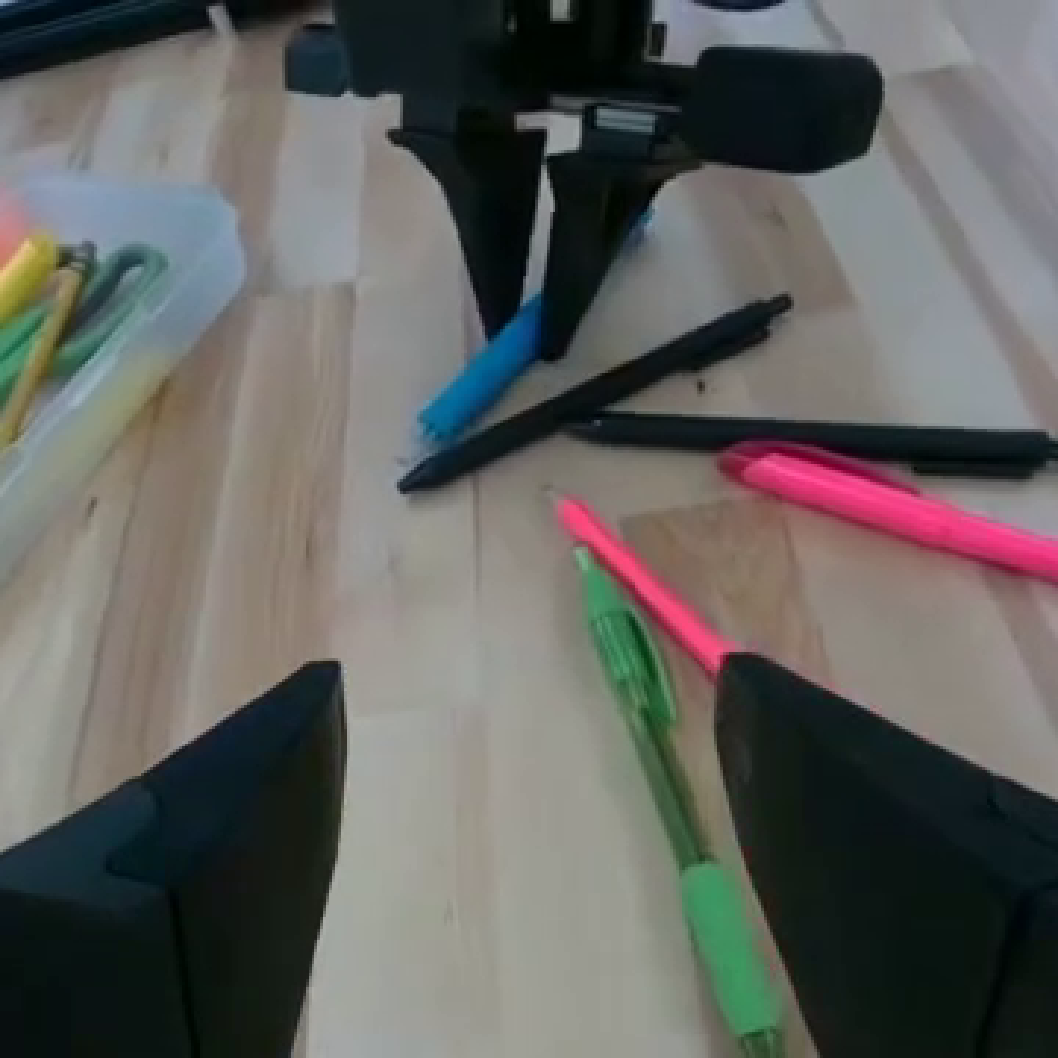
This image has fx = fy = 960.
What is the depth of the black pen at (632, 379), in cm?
32.0
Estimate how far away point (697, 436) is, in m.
0.292
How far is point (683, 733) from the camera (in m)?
0.240
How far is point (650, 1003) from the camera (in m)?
0.203
